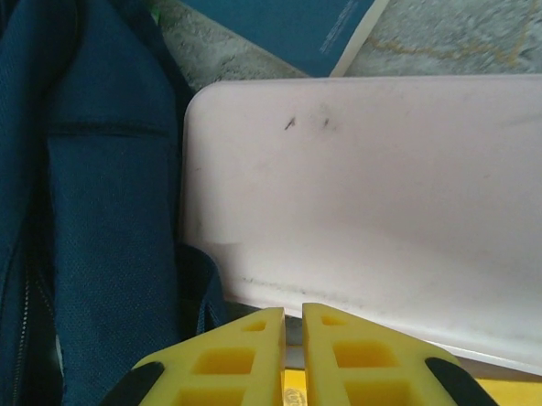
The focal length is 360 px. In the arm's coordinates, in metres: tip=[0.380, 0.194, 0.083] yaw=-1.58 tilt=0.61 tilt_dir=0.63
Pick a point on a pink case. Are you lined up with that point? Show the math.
Pink case: at (388, 214)
Where the gripper would land if lowered straight down: (331, 289)
Gap right in the image ≈ 0.020 m
Gap up in the image ≈ 0.026 m
Image right, in the arm's axes = (cos(yaw), sin(yaw)) = (cos(-1.58), sin(-1.58)) = (-0.009, -1.000)
Image up, in the arm's axes = (-sin(yaw), cos(yaw)) = (1.000, -0.009)
Move = gap right · image right + gap up · image up = 0.020 · (-0.009, -1.000) + 0.026 · (1.000, -0.009) = (0.026, -0.020) m
New position = tip + move = (0.380, 0.194) + (0.026, -0.020) = (0.406, 0.174) m
Length of the move = √(0.026² + (-0.020)²) = 0.033 m
Lined up (within 0.02 m)? 0.033 ≥ 0.02, so no
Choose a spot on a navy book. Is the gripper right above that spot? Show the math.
Navy book: at (296, 13)
Where the gripper would land if lowered straight down: (331, 289)
Gap right in the image ≈ -0.018 m
Gap up in the image ≈ 0.109 m
Image right, in the arm's axes = (cos(yaw), sin(yaw)) = (cos(-1.58), sin(-1.58)) = (-0.009, -1.000)
Image up, in the arm's axes = (-sin(yaw), cos(yaw)) = (1.000, -0.009)
Move = gap right · image right + gap up · image up = -0.018 · (-0.009, -1.000) + 0.109 · (1.000, -0.009) = (0.109, 0.017) m
New position = tip + move = (0.380, 0.194) + (0.109, 0.017) = (0.489, 0.211) m
Length of the move = √(0.109² + 0.017²) = 0.110 m
Lined up (within 0.02 m)? 0.110 ≥ 0.02, so no
